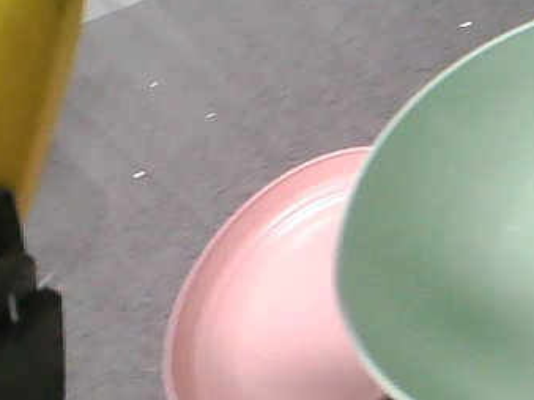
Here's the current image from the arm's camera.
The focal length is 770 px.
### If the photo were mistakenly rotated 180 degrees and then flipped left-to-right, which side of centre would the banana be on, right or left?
left

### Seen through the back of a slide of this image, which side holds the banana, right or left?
right

